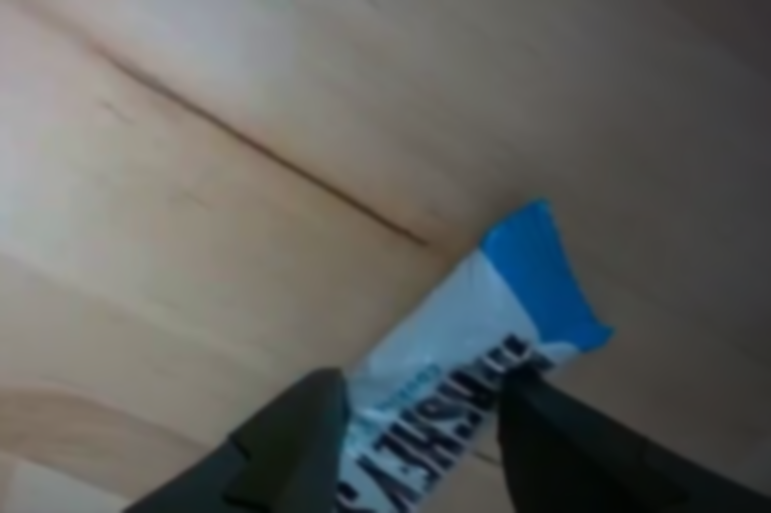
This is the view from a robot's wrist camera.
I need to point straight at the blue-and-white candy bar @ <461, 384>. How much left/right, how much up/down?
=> 4 millimetres to the right, 8 millimetres up
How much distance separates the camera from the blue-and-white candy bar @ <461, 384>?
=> 99 millimetres
